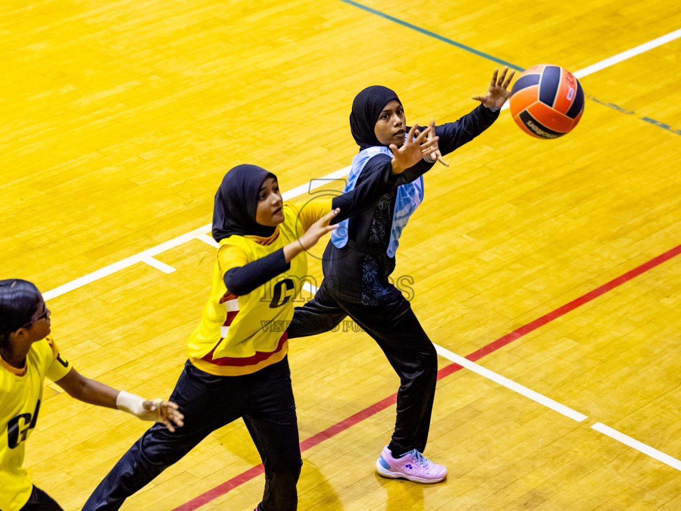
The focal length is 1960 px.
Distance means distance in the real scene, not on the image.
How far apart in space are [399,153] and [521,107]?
297 centimetres

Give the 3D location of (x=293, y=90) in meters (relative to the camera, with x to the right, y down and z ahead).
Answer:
(-0.52, -1.84, 21.91)

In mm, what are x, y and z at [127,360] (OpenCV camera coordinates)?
(-1540, 756, 14162)

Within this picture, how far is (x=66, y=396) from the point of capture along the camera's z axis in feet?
44.3

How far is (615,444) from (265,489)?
10.1ft

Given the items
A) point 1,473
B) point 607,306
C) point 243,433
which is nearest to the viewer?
point 1,473

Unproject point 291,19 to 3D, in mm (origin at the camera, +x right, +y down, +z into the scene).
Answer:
(-631, -3011, 25030)

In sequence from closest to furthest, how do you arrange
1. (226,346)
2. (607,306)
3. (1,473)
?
(1,473) → (226,346) → (607,306)

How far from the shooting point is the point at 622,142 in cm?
2008

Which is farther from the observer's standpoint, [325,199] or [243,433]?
[243,433]

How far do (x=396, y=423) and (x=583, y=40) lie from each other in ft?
43.2

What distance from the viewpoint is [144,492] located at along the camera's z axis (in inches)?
467

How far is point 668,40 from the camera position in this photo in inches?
957

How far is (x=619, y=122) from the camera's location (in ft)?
68.2

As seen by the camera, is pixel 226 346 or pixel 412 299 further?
pixel 412 299

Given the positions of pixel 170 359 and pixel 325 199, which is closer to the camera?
pixel 325 199

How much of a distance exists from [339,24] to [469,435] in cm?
1269

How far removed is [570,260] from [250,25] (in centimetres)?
903

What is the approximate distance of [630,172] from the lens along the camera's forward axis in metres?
19.1

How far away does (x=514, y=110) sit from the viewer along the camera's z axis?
13.0 meters

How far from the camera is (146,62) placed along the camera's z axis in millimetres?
22871

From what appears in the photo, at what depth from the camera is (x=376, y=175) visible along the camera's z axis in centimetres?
1034

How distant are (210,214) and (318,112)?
145 inches
